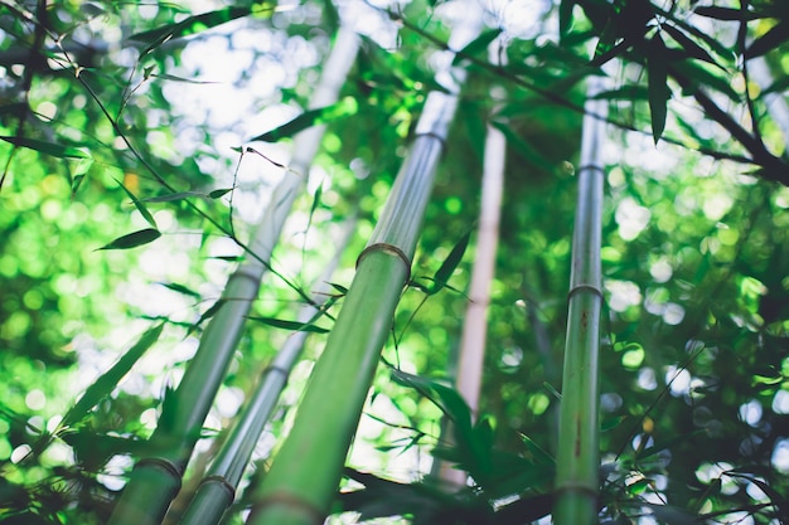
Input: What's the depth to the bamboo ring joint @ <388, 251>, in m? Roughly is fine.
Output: 0.9
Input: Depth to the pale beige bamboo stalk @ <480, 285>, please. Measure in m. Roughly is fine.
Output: 1.5
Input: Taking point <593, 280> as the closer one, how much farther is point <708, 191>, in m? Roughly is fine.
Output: 1.1
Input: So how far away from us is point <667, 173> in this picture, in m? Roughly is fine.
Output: 2.1
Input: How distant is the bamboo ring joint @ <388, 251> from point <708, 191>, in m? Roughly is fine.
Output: 1.4
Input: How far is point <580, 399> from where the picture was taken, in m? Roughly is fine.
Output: 0.8
